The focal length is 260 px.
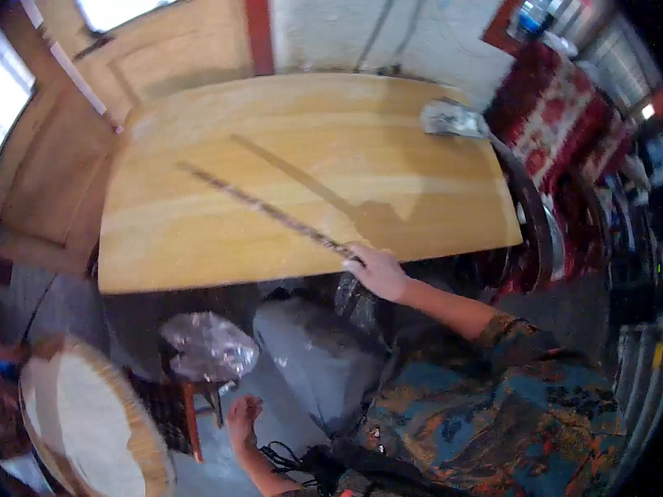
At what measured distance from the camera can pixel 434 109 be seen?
0.662 m

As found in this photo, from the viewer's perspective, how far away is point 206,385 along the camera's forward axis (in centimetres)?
83.5

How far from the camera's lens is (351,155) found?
587 mm

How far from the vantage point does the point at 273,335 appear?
1.644 feet

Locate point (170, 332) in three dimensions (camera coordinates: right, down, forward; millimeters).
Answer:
(-602, 319, 784)

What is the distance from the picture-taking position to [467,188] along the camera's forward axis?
61.1cm

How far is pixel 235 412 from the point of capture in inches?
16.74

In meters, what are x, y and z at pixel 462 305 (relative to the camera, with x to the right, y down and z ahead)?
(0.207, 0.088, 0.357)

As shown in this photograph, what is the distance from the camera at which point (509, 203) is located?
634 mm

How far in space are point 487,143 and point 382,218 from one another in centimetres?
48.8

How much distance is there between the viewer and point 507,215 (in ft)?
2.037

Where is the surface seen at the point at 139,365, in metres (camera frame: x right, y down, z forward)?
(-0.783, 0.493, 0.752)

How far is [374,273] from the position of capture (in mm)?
420
